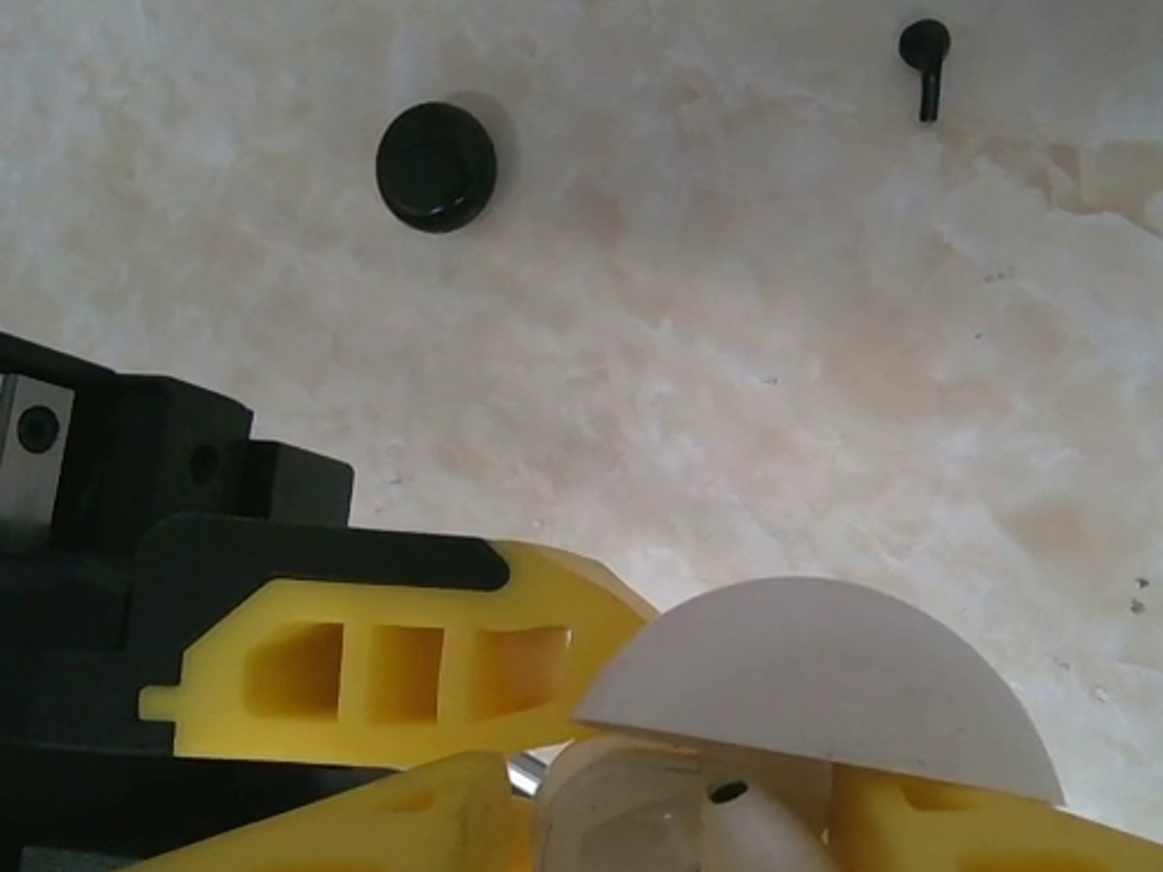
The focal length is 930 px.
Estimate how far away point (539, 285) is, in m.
0.36
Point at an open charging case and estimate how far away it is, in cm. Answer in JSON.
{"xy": [595, 837], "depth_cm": 8.8}
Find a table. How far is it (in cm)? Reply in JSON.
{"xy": [851, 344], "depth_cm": 32.4}
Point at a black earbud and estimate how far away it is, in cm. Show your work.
Pixel: (922, 66)
Edge pixels: (924, 19), (924, 121)
Size in pixels = 121 − 19 = 102 px
True size ≈ 3.2 cm
Depth = focal length × true size / size in pixels = 930 × 3.2 / 102 = 29.2 cm
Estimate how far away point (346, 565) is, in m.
0.11
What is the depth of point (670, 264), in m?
0.34
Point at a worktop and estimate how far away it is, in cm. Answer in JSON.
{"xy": [734, 344], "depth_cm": 33.7}
